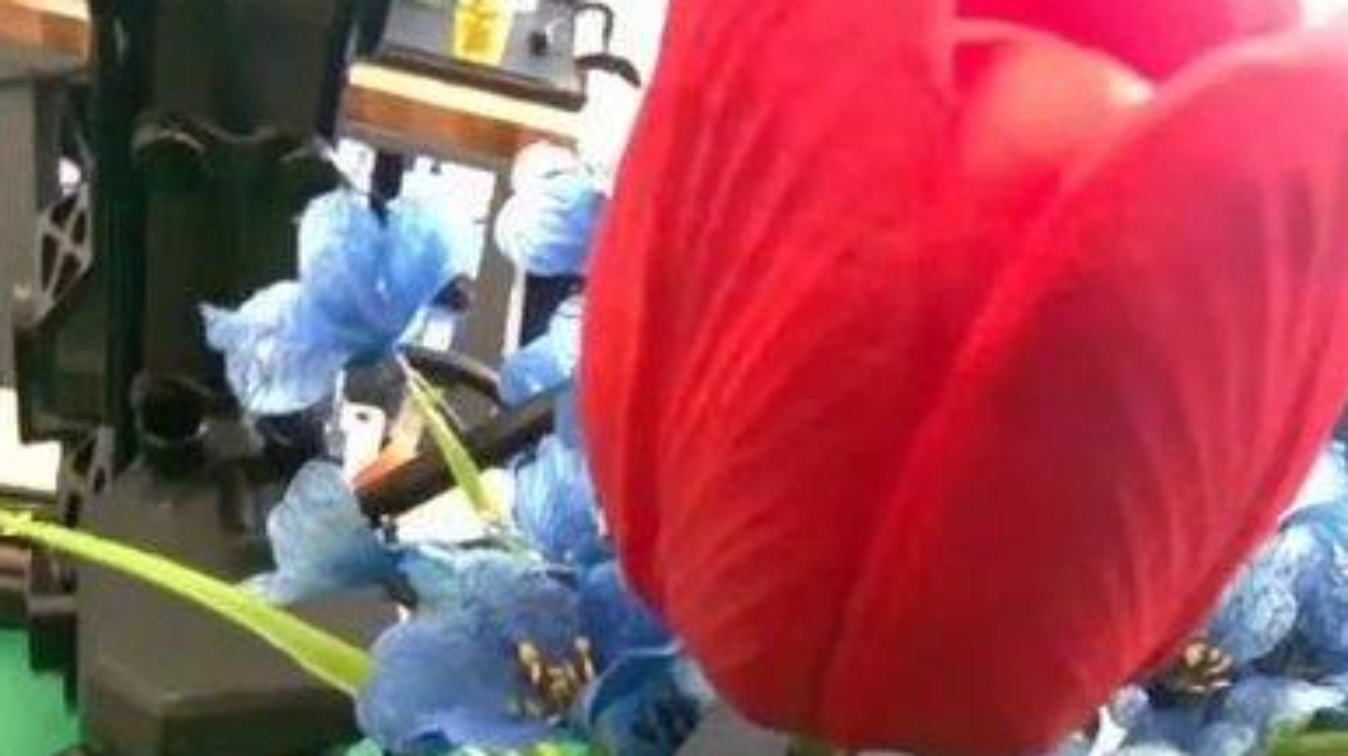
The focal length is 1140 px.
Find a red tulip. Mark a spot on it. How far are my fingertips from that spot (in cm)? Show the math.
Where the fingertips would meet: at (824, 731), depth ≈ 10.9 cm
Red tulip: at (985, 274), depth ≈ 6.1 cm
Forward = object depth - fingertip depth = 6.1 - 10.9 = -4.8 cm
Right of the fingertips ≈ 0.4 cm
Down from the fingertips ≈ -3.3 cm
Straight-line distance = sqrt(forward^2 + right^2 + down^2) = sqrt((-4.8)^2 + 0.4^2 + (-3.3)^2) = 5.8 cm
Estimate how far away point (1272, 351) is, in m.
0.064
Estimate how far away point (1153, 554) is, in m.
0.069
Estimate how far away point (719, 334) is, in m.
0.068
